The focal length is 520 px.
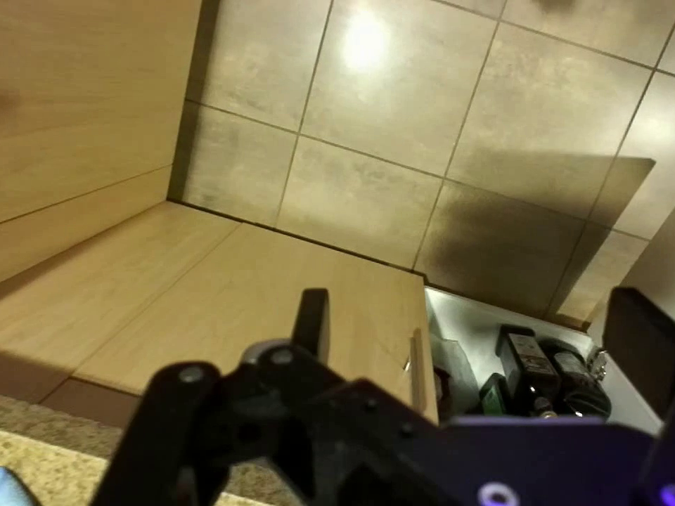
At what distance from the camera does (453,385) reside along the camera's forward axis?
112.9 centimetres

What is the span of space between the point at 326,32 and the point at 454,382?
818mm

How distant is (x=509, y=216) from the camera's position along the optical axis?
119.5cm

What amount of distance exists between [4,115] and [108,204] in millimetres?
314

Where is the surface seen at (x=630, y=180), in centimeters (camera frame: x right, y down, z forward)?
(67.1, -16.5, 114.1)

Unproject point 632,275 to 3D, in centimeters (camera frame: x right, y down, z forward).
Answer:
(64.5, 5.0, 108.8)

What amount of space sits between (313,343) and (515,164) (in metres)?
1.14

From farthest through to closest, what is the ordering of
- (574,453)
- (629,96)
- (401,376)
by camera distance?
(629,96), (401,376), (574,453)

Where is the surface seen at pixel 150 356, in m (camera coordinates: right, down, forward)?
(-0.220, 0.123, 0.625)

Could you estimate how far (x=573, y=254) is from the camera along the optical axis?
3.959 feet

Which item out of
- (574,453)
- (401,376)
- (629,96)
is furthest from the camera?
(629,96)

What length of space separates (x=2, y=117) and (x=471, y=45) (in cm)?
87.8

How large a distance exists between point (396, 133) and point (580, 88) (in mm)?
411

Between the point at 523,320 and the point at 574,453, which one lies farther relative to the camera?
the point at 523,320

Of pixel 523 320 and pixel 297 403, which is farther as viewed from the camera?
pixel 523 320

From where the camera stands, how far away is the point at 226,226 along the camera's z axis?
43.09 inches

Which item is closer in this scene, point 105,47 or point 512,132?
point 105,47

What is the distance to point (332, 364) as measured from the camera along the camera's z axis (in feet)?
2.33

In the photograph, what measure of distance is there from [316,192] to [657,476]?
3.858ft

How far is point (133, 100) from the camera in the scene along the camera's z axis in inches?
34.65

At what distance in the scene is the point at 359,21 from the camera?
3.638ft

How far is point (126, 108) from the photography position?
2.829 feet

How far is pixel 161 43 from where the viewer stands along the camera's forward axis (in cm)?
91.3
